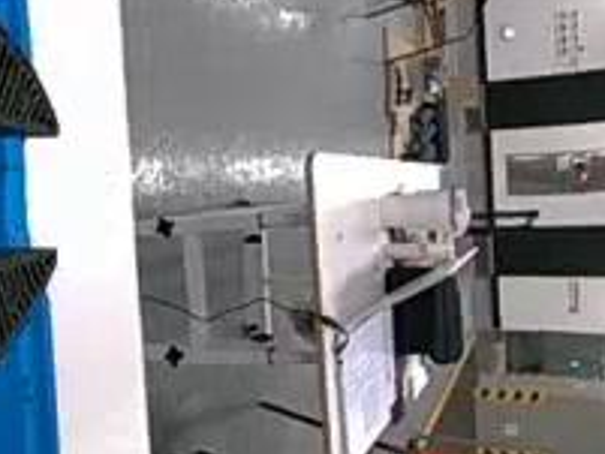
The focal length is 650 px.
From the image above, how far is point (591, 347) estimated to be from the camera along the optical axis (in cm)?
951.6

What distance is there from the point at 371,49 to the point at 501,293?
652.2 centimetres

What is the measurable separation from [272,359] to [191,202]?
93.9 centimetres

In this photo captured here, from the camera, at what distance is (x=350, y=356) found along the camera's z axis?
1.229 m

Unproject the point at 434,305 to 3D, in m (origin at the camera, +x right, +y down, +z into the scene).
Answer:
(0.288, 0.172, 1.470)

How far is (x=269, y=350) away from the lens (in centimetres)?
129.4

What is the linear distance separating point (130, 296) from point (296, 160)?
2.491m

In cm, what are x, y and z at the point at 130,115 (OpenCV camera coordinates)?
(-48.4, -31.3, 179.1)

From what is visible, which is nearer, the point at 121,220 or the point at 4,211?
the point at 4,211

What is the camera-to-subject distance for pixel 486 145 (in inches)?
381.46

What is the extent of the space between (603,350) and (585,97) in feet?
11.640

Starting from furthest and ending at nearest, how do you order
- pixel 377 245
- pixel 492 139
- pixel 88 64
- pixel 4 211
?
pixel 492 139 → pixel 377 245 → pixel 88 64 → pixel 4 211

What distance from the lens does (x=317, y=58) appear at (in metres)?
3.257

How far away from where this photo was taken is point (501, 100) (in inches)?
373.95

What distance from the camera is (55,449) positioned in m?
0.332

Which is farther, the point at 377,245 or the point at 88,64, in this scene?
the point at 377,245

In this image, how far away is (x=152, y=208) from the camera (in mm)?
1891

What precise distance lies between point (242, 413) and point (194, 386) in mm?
369

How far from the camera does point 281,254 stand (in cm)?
277.5

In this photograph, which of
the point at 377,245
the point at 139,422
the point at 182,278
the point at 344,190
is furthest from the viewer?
the point at 182,278

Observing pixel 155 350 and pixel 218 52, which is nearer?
pixel 155 350

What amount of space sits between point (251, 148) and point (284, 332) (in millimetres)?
765

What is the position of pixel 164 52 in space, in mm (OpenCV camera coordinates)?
(-429, -539, 1960)
